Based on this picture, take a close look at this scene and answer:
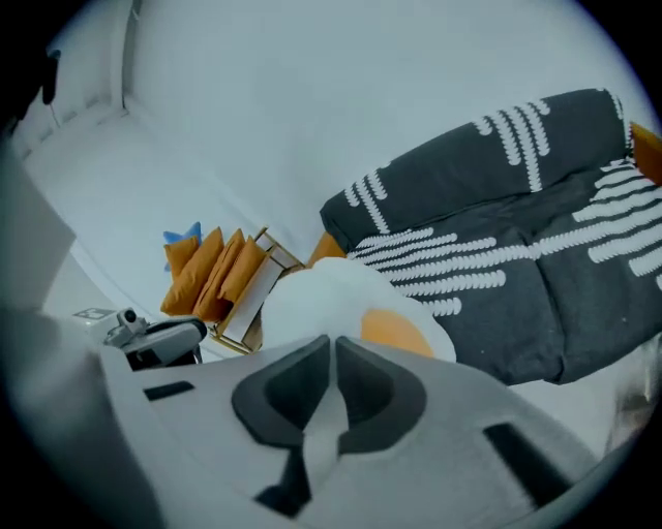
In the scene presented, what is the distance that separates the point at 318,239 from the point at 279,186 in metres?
0.429

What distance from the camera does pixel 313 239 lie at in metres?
1.092

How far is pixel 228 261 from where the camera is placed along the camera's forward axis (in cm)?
74.7

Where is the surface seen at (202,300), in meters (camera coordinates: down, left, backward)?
(0.198, 0.645, -0.622)

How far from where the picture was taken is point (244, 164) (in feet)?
2.506

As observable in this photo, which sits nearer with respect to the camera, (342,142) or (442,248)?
(442,248)

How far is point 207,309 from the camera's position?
2.098 ft

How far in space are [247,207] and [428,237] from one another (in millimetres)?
1156

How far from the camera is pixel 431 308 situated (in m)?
0.385

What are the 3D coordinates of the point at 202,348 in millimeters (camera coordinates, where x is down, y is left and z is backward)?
(578, 852, -754)

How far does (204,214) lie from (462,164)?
1448 mm

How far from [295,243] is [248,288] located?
20.39 inches

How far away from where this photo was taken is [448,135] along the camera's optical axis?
0.382 m

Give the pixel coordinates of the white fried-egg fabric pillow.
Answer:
(322, 301)

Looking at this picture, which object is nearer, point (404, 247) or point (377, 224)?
point (404, 247)

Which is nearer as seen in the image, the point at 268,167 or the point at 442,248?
the point at 442,248

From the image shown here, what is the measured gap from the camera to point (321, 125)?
0.525 metres

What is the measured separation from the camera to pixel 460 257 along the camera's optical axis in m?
0.401
